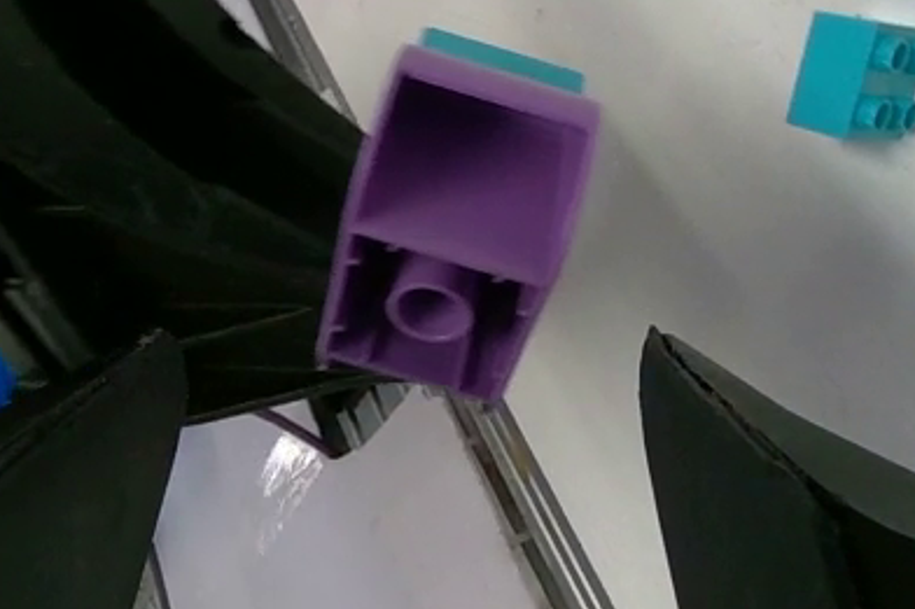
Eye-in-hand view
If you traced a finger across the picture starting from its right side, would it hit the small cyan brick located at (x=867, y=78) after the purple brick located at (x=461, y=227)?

no

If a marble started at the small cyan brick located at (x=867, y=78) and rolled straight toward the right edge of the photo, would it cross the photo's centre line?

no

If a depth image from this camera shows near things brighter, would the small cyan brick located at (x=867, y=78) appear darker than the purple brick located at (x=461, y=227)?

yes

